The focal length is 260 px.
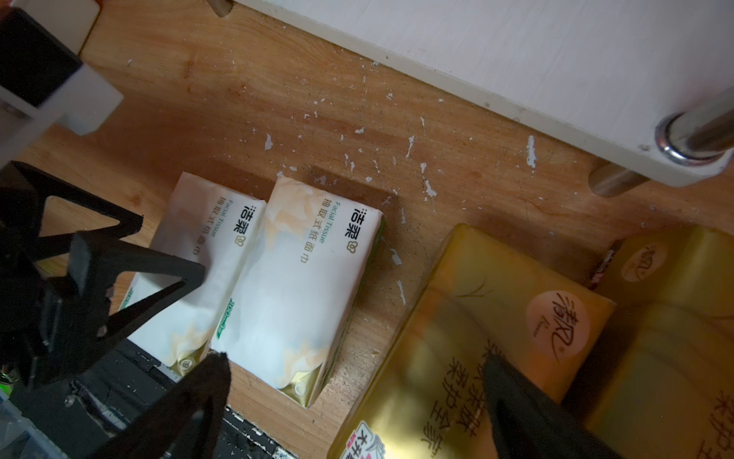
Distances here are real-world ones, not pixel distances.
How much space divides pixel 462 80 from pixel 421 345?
0.17m

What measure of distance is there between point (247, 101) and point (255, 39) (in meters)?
0.08

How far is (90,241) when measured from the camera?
0.417 feet

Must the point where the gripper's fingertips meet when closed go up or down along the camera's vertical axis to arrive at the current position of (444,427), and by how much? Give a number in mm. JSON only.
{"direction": "down", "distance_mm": 42}

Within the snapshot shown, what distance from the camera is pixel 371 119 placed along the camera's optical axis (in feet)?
0.86

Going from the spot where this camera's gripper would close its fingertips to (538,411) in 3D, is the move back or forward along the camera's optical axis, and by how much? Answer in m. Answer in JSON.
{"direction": "back", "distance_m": 0.025}

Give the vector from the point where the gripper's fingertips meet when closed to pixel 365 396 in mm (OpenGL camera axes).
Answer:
(3, -43, -54)

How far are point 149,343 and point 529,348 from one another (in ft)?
0.83

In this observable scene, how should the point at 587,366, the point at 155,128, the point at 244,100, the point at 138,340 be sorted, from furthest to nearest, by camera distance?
1. the point at 155,128
2. the point at 244,100
3. the point at 138,340
4. the point at 587,366

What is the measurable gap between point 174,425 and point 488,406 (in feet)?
0.33

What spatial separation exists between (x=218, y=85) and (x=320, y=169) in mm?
181

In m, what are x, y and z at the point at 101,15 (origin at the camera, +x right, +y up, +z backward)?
(-0.406, 0.305, -0.402)

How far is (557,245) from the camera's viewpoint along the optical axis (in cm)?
20.3

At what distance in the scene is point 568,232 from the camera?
0.668ft

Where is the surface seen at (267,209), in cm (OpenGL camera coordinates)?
(-7.2, 1.1, -20.3)

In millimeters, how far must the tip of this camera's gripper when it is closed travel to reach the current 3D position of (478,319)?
74

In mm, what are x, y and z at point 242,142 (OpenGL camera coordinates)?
(-132, 86, -291)

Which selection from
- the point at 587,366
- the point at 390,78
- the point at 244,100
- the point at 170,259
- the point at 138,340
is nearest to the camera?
the point at 587,366

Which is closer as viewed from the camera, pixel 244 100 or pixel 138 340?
pixel 138 340

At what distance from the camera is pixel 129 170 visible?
318mm

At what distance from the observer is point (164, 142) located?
1.036 feet

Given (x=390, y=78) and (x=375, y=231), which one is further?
(x=390, y=78)

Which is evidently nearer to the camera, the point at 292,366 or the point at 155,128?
the point at 292,366

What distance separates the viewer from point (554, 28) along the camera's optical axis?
0.571 feet

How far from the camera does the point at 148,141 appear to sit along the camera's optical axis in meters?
0.32

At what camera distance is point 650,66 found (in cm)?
15.6

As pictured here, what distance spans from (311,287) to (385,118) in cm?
17.3
